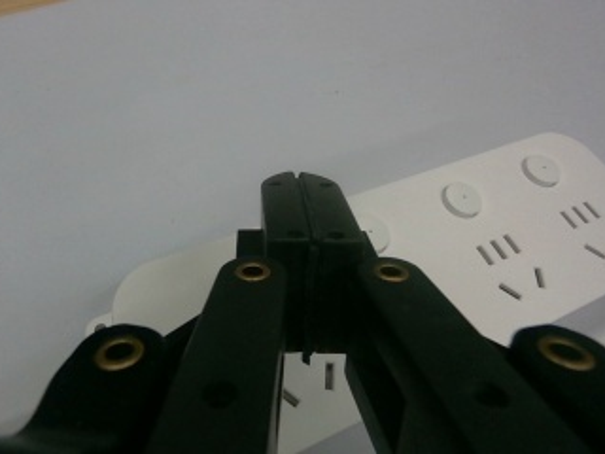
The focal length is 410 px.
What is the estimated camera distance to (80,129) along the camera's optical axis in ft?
0.606

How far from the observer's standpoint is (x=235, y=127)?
201mm

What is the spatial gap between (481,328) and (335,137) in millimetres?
114

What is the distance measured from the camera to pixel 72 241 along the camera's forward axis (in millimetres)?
157

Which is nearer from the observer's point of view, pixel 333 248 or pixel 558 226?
pixel 333 248

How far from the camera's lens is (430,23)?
27.6cm

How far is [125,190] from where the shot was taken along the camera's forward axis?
0.566ft

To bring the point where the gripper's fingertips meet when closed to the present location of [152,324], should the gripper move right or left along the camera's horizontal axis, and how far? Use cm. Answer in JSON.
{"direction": "left", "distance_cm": 3.9}

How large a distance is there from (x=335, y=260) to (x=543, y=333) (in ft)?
0.119

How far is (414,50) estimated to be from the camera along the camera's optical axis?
10.16 inches

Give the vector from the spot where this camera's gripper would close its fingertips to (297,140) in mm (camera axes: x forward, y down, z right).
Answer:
(96, -38, 2)

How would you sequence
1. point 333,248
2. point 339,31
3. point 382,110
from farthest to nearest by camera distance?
point 339,31
point 382,110
point 333,248

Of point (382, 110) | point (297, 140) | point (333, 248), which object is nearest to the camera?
point (333, 248)

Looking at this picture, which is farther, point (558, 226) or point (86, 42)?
point (86, 42)

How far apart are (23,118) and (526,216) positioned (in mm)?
223

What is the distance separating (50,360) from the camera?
13.4 cm

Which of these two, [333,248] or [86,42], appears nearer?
[333,248]

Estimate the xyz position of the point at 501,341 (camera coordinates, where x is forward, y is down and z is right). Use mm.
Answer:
(135, 36, 63)

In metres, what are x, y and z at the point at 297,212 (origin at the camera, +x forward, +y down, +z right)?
(0.093, -0.003, -0.001)

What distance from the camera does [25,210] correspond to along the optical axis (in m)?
0.160

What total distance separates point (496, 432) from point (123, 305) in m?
0.102

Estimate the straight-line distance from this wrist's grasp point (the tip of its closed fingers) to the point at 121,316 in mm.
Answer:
58

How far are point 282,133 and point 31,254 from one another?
0.124 metres

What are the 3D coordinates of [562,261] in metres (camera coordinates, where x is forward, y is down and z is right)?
(0.155, 0.013, 0.093)

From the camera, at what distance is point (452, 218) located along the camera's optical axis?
156mm

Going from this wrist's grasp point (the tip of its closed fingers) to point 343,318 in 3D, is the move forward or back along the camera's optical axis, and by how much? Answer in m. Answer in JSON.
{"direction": "back", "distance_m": 0.022}

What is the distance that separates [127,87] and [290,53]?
0.307ft
